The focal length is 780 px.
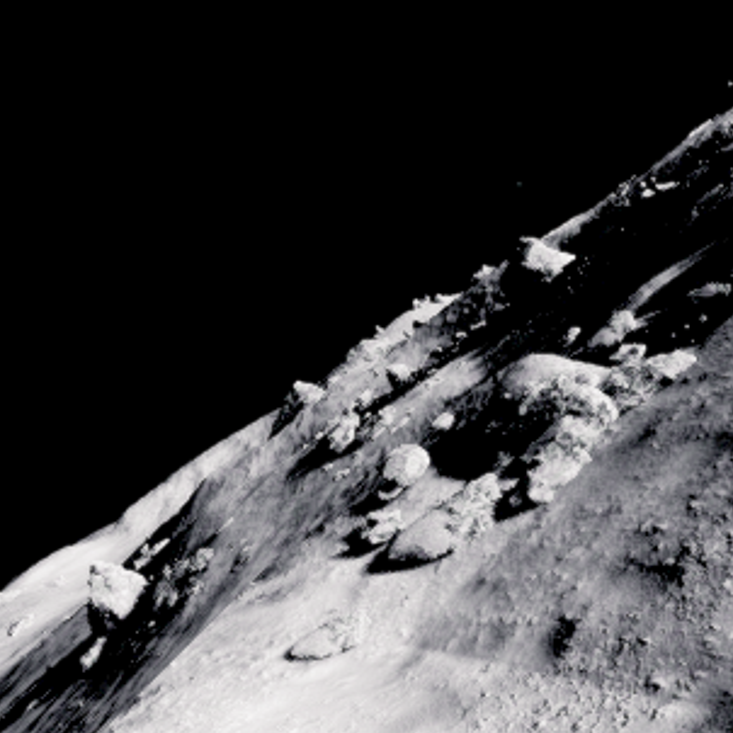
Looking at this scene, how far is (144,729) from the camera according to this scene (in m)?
7.63

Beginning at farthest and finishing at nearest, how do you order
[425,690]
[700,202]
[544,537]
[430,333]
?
1. [430,333]
2. [700,202]
3. [544,537]
4. [425,690]

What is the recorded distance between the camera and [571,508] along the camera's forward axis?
9152 mm

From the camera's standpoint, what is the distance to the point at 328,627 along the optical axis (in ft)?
29.4

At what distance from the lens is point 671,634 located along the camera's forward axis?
5.61 meters

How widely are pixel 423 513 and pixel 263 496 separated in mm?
26683

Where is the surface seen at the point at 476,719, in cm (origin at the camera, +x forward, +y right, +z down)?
(574, 87, 280)

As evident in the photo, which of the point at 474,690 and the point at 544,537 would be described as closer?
the point at 474,690

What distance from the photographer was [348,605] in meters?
9.93

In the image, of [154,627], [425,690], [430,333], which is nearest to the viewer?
[425,690]

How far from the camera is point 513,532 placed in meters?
9.62

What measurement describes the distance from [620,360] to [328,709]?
746 cm

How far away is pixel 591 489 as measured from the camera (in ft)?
30.6

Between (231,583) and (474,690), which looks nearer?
(474,690)

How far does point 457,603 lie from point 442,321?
6685 cm

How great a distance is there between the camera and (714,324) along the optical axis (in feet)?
39.7

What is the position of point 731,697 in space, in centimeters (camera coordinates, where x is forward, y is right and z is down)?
(461, 228, 208)

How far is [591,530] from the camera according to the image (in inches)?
324

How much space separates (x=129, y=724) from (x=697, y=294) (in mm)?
10073

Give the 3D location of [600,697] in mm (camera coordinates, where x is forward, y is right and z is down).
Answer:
(5339, 1700, 2418)

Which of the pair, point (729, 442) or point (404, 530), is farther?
point (404, 530)

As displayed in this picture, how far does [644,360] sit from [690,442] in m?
3.13

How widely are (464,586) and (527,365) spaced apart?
5068mm
